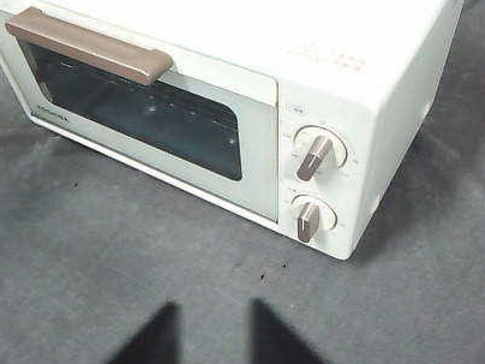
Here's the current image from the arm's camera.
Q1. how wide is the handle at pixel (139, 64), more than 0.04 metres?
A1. Nope

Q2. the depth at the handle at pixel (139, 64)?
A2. 36.7 centimetres

